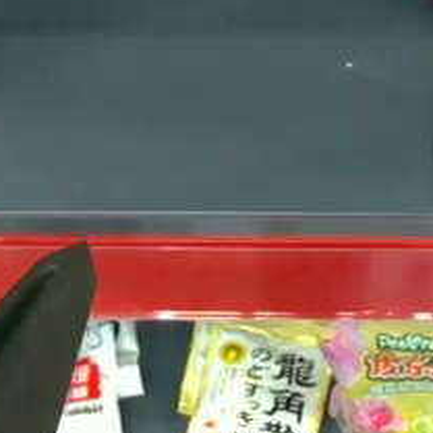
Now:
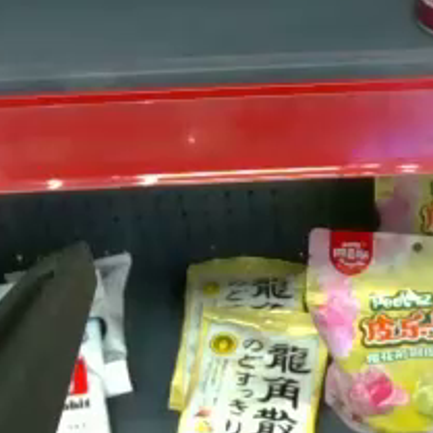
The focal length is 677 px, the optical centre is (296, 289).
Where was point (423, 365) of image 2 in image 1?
[424, 399]
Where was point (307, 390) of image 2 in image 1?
[312, 404]
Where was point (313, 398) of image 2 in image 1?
[317, 413]
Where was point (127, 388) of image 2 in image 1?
[138, 391]
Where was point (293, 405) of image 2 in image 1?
[297, 419]
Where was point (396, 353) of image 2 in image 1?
[399, 386]
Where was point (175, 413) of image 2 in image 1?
[184, 418]
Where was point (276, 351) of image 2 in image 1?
[283, 361]
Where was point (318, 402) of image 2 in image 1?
[321, 417]
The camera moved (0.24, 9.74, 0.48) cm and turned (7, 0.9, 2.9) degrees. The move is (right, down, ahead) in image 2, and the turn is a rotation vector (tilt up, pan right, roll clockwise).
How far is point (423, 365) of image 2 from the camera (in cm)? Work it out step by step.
In image 1: (424, 399)
Lens distortion: small
Corrected for the turn = (424, 399) rotated by (-7, -0.9, -2.9) degrees = (424, 479)
Parallax in y = 479 − 365 = 114 px
Pixels from centre = 479 − 289 = 190 px
Depth = (focal length × move down − pixels from centre × move ahead) / parallax = (677 × 9.74 − 190 × 0.48) / 114 = (6593.98 − 91.2) / 114 = 6502.78 / 114 = 57.0 cm
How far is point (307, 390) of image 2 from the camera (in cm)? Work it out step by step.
In image 1: (312, 404)
Lens distortion: small
Corrected for the turn = (312, 404) rotated by (-7, -0.9, -2.9) degrees = (310, 491)
Parallax in y = 491 − 390 = 101 px
Pixels from centre = 491 − 289 = 202 px
Depth = (focal length × move down − pixels from centre × move ahead) / parallax = (677 × 9.74 − 202 × 0.48) / 101 = (6593.98 − 96.96) / 101 = 6497.02 / 101 = 64.3 cm
